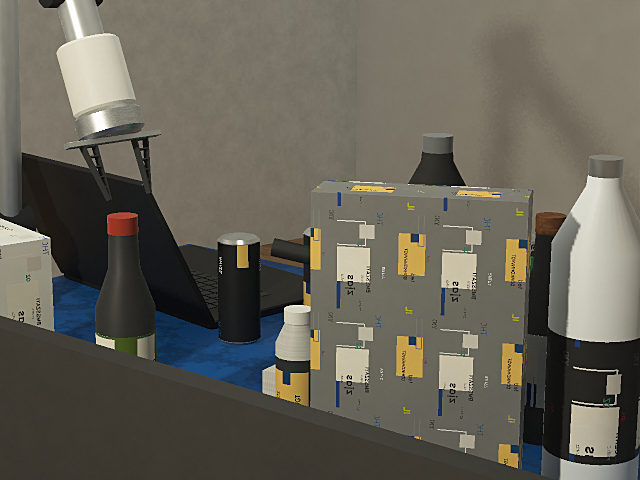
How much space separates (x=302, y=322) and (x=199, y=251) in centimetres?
73.5

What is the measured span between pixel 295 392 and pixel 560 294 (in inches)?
13.01

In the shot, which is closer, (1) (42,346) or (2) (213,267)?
(1) (42,346)

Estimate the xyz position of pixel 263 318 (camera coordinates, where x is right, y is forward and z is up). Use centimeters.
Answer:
(-7.5, 176.5, -10.5)

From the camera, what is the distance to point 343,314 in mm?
1165

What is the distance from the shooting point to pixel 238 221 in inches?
193.36

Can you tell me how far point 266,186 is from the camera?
4968 mm

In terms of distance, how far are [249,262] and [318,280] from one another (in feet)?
1.545

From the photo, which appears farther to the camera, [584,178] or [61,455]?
[584,178]

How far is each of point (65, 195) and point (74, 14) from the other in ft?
1.301

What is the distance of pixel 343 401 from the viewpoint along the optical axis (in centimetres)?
118.4

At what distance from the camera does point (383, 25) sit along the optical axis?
5008 mm

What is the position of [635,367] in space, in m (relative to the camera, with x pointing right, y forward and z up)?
(0.280, 1.175, -0.113)

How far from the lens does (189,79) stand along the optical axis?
465.7cm

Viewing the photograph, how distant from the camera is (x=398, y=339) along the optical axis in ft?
3.803

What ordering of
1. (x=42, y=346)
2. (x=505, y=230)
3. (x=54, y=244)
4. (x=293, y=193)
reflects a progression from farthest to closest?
(x=293, y=193) > (x=54, y=244) > (x=505, y=230) > (x=42, y=346)

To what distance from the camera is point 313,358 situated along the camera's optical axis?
1.181 m

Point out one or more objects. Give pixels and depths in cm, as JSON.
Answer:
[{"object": "laptop", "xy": [163, 266], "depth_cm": 169.8}]
